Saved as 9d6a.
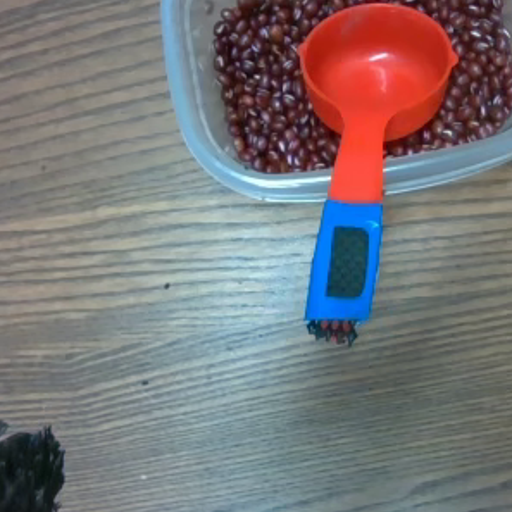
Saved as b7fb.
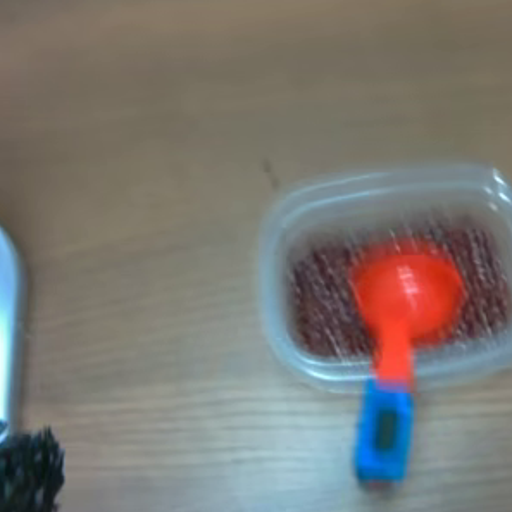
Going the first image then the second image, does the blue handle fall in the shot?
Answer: Yes
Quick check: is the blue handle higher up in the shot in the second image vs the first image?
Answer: No
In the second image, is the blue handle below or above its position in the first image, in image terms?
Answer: Below
